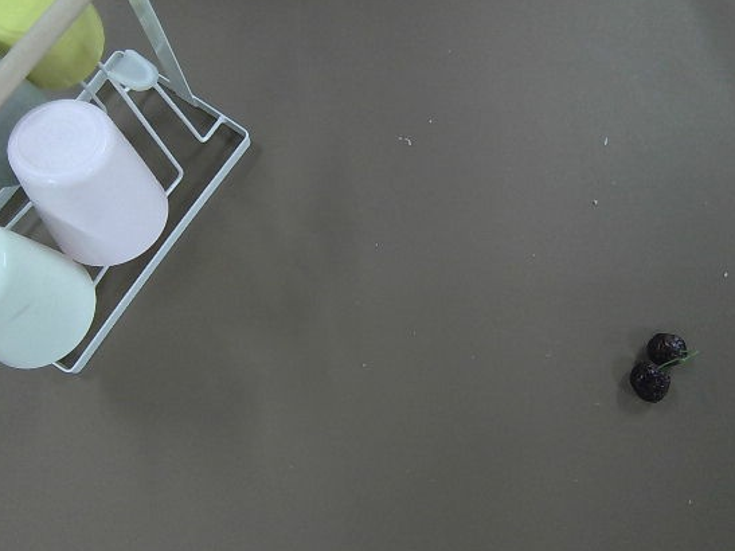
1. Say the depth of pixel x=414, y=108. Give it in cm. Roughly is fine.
52 cm
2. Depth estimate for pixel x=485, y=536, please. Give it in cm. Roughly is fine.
45 cm
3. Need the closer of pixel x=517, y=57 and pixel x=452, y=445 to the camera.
pixel x=452, y=445
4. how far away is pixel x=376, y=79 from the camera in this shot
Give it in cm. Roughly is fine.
53 cm
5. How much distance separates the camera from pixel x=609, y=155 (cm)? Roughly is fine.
52 cm
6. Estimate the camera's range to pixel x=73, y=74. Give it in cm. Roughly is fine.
42 cm
